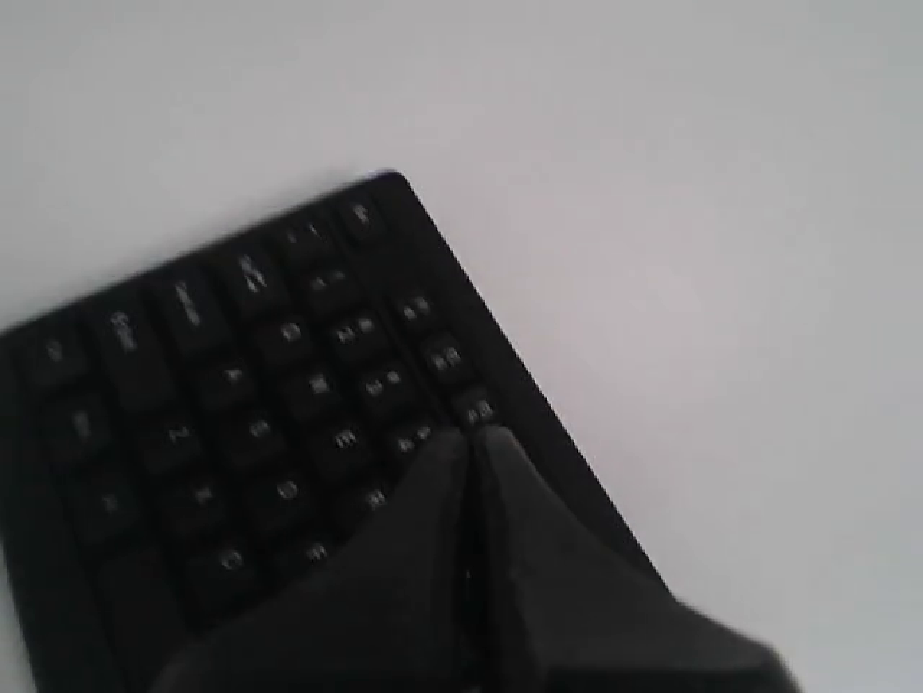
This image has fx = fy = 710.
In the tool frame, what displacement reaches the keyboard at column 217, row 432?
Left 2.6 inches, then down 0.9 inches, then forward 2.8 inches
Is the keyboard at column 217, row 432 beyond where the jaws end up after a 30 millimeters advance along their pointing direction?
Yes
